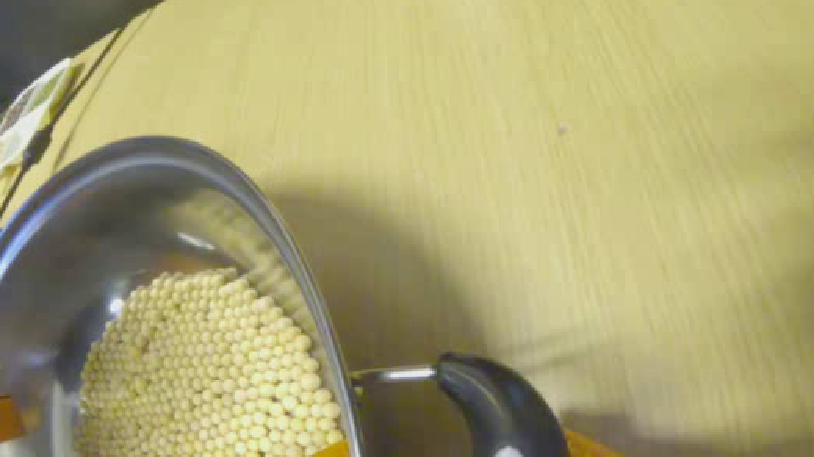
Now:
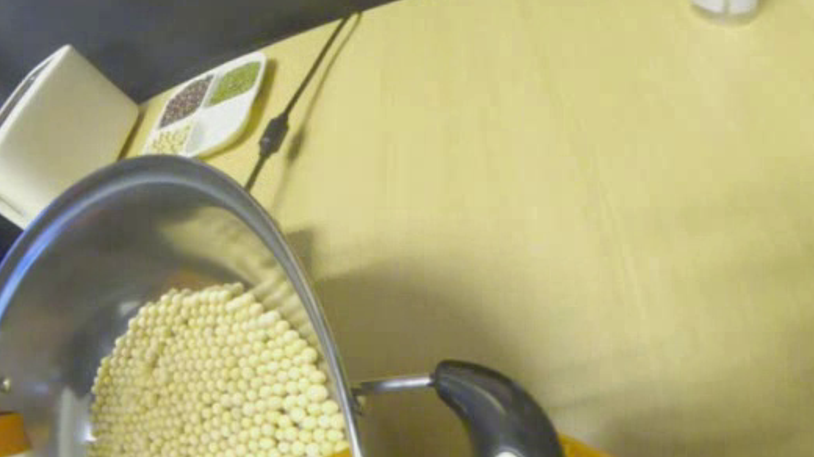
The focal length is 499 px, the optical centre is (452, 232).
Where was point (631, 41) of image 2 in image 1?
[333, 4]
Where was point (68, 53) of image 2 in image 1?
out of view
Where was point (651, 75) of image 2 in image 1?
[327, 42]
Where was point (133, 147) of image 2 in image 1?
out of view
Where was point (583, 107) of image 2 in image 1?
[246, 90]
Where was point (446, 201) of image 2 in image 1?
hidden
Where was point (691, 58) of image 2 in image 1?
[382, 14]
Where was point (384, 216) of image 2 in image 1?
hidden
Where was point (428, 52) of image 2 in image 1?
[171, 44]
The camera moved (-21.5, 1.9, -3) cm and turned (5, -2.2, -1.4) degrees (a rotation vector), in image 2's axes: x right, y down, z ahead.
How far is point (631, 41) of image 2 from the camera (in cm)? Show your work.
Same point in image 1: (333, 4)
Lens distortion: too large to triangulate
Depth by eye ≈ 36.4 cm
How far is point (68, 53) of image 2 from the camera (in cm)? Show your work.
Same point in image 1: out of view, so can't triangulate
Depth by eye ≈ 42.1 cm
